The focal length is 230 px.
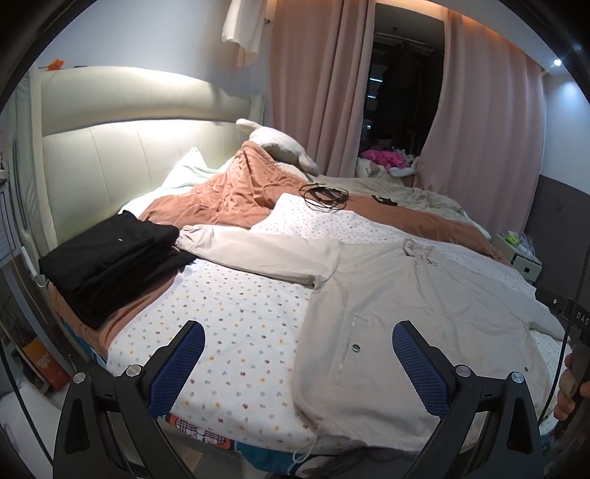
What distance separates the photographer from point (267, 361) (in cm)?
33.6

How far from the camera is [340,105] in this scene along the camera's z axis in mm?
1473

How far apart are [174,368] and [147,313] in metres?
0.376

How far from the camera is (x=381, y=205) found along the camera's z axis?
3.367ft

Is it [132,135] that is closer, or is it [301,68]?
[132,135]

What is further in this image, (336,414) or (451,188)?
(451,188)

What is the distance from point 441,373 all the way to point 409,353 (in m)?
0.027

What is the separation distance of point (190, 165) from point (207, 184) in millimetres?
141

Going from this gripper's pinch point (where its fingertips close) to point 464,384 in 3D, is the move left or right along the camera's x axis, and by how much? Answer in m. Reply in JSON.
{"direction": "right", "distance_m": 0.063}

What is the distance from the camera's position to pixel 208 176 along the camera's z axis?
1.057m

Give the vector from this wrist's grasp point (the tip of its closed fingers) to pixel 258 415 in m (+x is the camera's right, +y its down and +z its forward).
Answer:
(-0.051, 0.181, 0.120)

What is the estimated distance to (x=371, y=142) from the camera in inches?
79.53

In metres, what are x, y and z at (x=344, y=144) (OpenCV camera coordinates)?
(0.385, -0.888, 1.618)

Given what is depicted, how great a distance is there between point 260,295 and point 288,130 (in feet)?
5.436

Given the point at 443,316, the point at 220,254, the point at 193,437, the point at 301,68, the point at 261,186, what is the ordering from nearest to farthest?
1. the point at 193,437
2. the point at 443,316
3. the point at 220,254
4. the point at 261,186
5. the point at 301,68

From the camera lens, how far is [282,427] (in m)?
0.241

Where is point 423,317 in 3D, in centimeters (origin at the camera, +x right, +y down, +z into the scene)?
(29.6, 14.3, 45.9)

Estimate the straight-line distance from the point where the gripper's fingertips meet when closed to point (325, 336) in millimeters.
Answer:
276

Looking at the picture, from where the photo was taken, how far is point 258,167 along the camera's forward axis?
3.322 ft

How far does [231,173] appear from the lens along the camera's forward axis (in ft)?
3.458

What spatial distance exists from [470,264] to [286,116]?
168.0 centimetres

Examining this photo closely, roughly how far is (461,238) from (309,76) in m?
1.612

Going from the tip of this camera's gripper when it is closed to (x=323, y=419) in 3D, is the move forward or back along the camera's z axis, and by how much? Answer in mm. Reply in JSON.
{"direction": "forward", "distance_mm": 102}

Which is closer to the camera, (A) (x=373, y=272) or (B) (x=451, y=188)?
(A) (x=373, y=272)

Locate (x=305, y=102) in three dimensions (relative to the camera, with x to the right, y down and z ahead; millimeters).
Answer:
(77, -1248, 1529)

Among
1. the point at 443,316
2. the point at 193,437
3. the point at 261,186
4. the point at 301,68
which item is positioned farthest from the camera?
the point at 301,68

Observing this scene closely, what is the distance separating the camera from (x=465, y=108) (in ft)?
3.738
